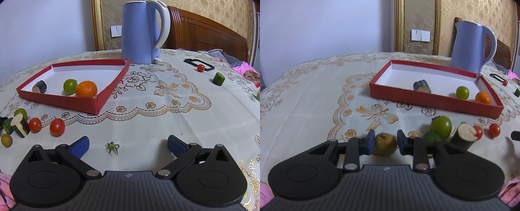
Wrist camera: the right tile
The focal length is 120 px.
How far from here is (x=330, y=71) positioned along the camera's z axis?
400 millimetres

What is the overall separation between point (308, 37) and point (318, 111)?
0.805 metres

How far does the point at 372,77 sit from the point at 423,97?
0.591ft

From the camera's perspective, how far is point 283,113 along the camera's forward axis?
20.7 cm

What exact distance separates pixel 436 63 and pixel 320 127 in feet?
1.679

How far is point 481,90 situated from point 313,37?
1023mm

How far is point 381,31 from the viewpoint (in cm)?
81.2

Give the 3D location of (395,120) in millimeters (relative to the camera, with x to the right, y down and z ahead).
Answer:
(14, 29, 203)

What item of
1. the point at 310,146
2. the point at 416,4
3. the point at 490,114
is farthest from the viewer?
the point at 416,4

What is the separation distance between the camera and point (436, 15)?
0.736m

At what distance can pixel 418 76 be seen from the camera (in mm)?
347

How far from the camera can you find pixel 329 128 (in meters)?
0.183

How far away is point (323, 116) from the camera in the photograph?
206 mm

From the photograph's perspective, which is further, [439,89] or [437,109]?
[439,89]

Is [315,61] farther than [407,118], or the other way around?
[315,61]

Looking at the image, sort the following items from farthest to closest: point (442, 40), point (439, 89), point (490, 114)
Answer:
point (442, 40) > point (439, 89) > point (490, 114)

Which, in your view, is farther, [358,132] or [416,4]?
[416,4]

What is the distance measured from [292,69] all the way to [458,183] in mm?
693

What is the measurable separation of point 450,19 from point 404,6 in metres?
0.501

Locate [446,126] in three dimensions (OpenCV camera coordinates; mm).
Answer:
(85, 34, 155)

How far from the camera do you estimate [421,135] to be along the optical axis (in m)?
0.176

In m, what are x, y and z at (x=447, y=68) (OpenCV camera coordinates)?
(0.196, -0.111, 0.345)

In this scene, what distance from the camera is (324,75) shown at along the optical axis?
369 mm
